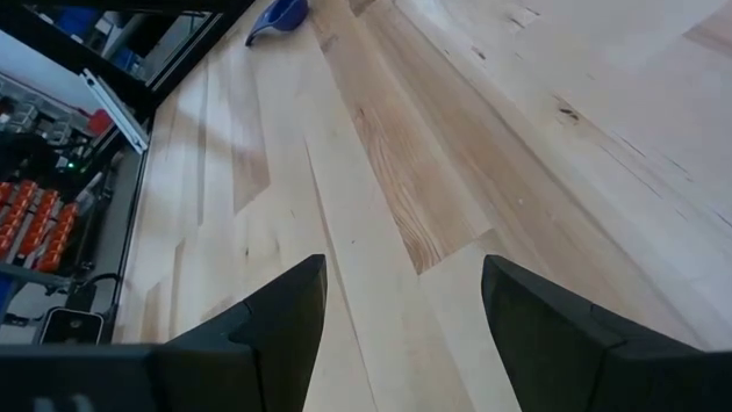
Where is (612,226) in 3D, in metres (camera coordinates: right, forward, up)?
(0.097, 0.145, -0.008)

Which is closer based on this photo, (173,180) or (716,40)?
(716,40)

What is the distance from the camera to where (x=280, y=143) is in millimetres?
337

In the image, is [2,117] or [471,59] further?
[2,117]

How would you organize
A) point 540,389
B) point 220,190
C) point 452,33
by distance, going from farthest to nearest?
1. point 220,190
2. point 452,33
3. point 540,389

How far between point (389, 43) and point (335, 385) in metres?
0.249

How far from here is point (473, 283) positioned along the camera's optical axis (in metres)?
0.170

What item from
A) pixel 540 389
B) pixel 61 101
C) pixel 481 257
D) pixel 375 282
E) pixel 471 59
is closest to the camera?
pixel 540 389

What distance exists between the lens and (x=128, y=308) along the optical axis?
38.0 cm

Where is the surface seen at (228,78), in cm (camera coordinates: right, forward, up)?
(-18.0, 49.8, 16.8)

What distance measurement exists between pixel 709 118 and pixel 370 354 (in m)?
0.175

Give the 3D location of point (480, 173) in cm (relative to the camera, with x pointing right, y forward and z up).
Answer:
(5.9, 19.4, 1.7)

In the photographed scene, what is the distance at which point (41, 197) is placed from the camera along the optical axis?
3.097 metres

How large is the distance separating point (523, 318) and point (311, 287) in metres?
0.047

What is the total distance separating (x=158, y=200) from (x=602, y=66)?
0.465m

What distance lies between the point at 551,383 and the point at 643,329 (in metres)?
0.020

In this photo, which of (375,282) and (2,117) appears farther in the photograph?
(2,117)

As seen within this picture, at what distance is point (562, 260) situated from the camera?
151 millimetres

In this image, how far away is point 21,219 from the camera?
2.909m

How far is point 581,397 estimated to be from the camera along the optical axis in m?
0.063

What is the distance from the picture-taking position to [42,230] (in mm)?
2950

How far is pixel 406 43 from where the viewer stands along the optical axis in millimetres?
286

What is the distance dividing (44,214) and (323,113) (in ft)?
12.227
